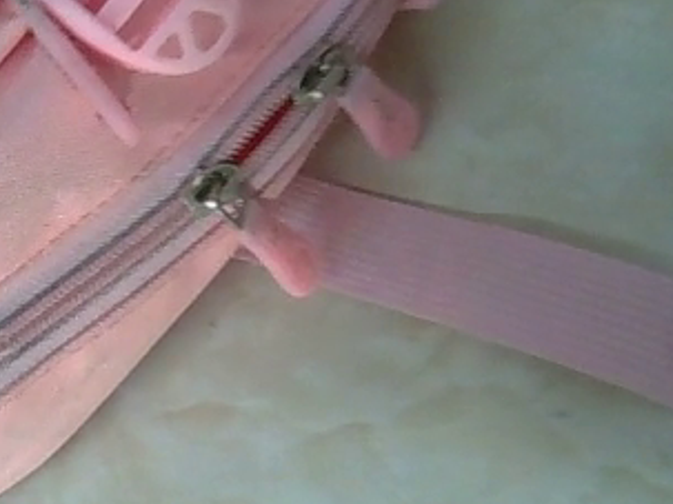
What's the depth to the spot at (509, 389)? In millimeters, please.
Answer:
200 mm.
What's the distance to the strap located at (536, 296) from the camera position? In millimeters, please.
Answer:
203 mm.
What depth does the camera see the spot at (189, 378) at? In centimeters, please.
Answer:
22.8 cm.
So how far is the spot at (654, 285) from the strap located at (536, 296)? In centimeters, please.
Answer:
2.5 cm.
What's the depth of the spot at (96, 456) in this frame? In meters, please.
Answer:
0.231 m.
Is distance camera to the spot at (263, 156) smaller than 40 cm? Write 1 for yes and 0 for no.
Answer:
1
